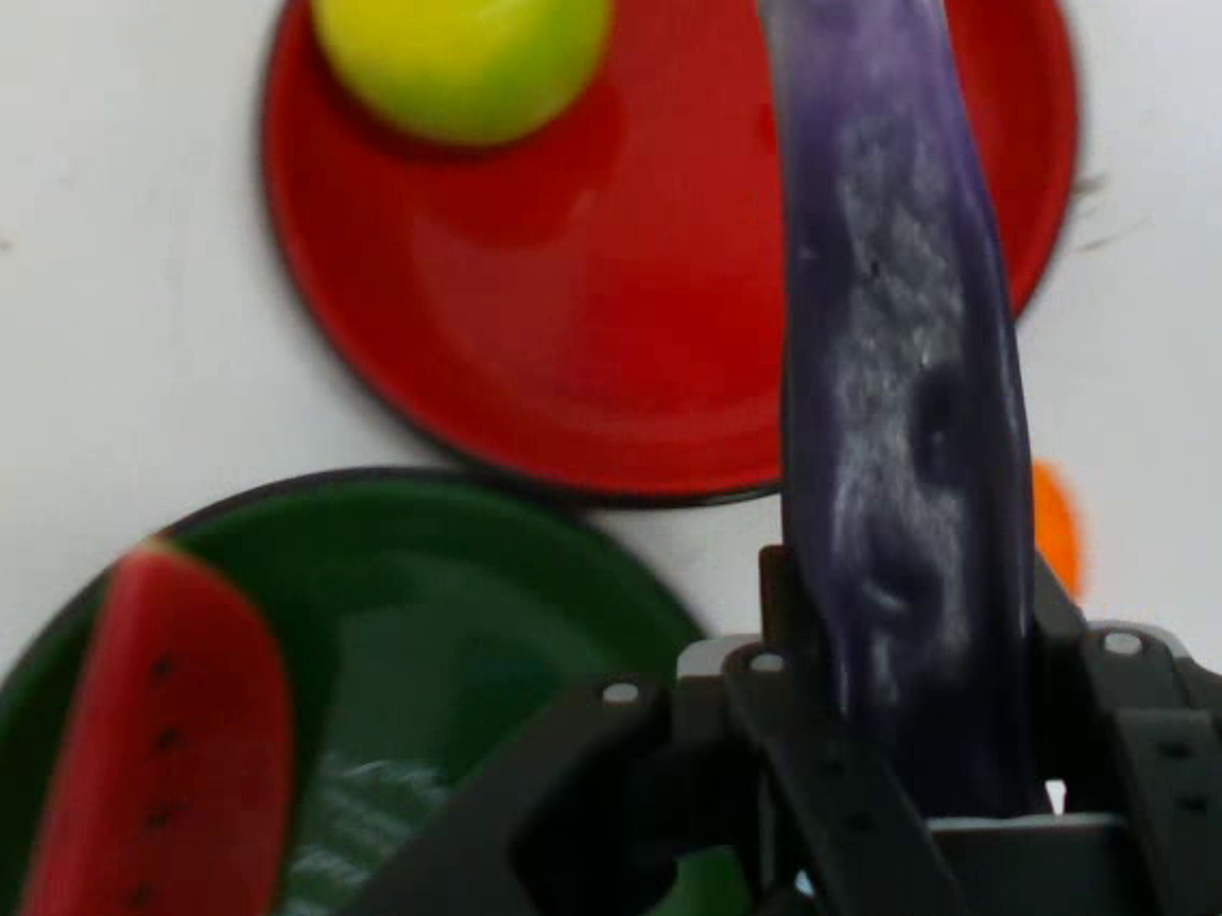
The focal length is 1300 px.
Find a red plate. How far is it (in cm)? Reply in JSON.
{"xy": [582, 317], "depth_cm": 39.7}
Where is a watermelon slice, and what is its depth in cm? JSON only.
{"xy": [149, 787], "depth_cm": 30.8}
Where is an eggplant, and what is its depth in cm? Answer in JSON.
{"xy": [897, 378], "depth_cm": 16.4}
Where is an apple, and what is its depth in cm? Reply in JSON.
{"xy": [455, 33], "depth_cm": 35.6}
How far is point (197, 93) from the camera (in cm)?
41.5
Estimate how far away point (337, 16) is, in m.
0.363
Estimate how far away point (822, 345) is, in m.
0.169
